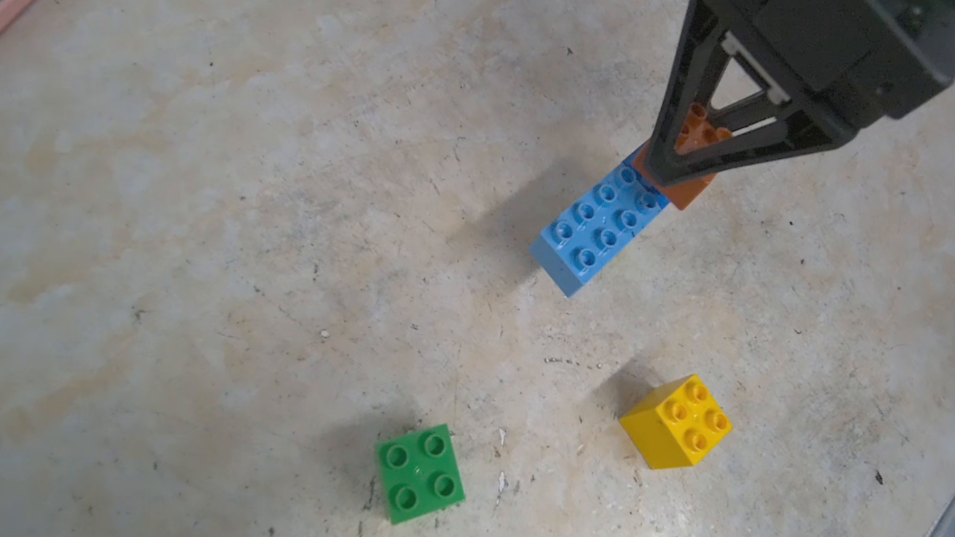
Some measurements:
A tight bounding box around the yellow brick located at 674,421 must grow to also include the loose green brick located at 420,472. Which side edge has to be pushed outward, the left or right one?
Left
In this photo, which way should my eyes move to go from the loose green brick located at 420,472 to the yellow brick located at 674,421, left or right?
Right
